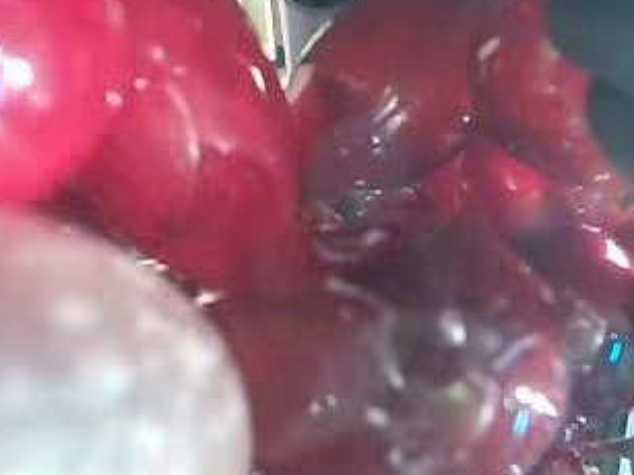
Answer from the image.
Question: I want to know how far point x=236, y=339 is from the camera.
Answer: approx. 2.7 inches

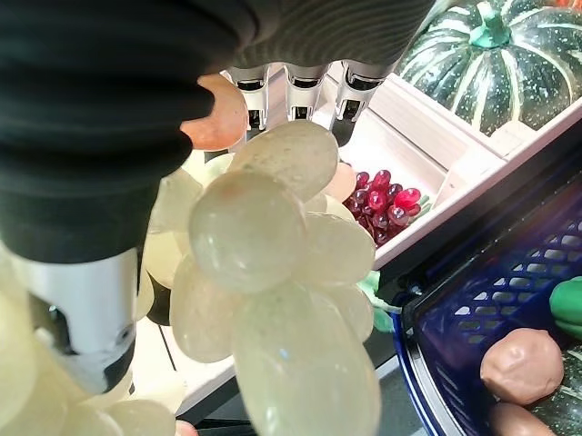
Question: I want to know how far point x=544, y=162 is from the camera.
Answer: approx. 11.7 inches

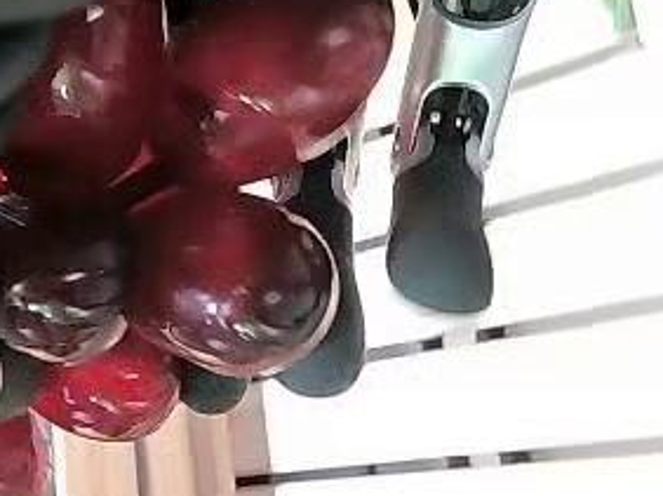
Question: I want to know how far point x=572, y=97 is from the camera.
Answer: approx. 17.7 inches

